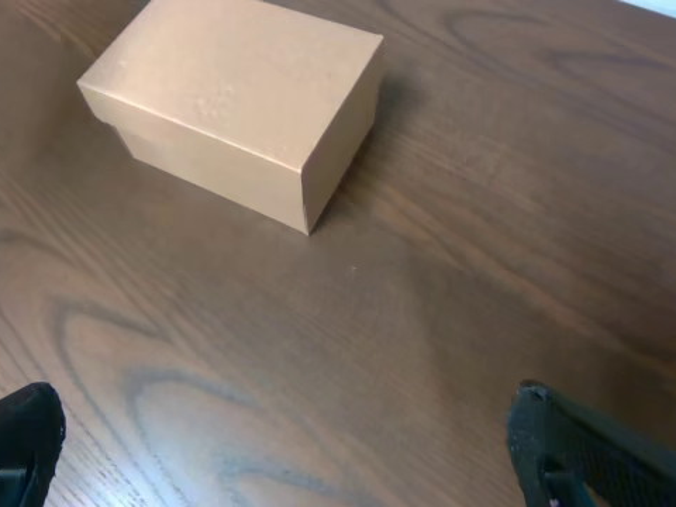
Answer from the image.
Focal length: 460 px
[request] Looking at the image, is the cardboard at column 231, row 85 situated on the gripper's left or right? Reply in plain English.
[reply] The lateral correction needed for the cardboard at column 231, row 85 is to the left.
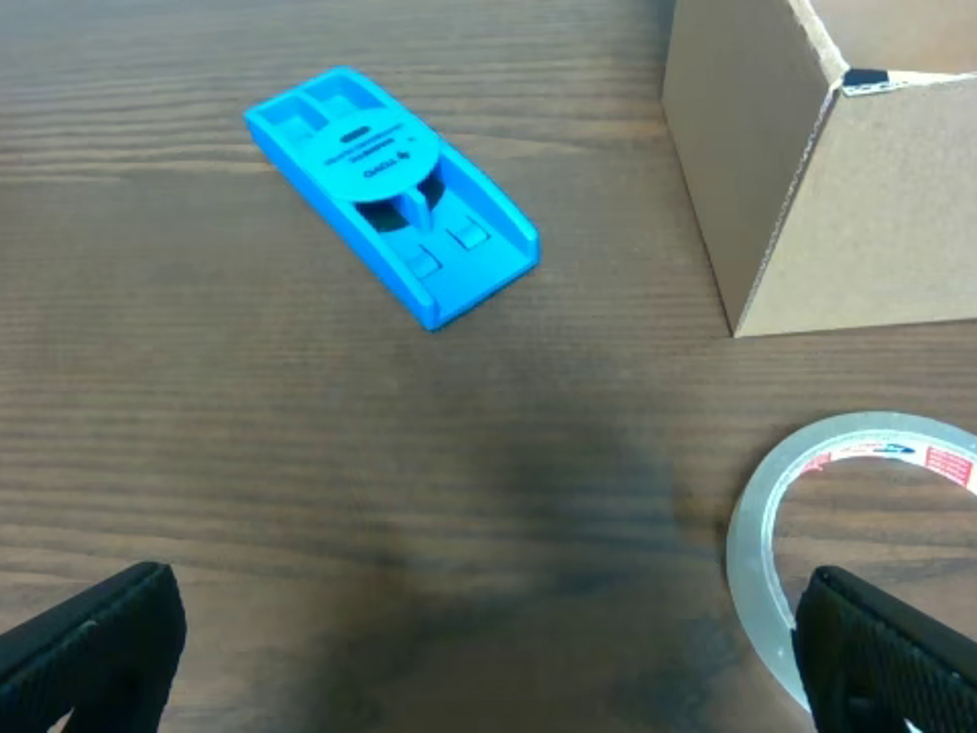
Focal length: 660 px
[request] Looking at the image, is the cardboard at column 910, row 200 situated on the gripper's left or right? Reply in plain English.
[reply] The lateral correction needed for the cardboard at column 910, row 200 is to the right.
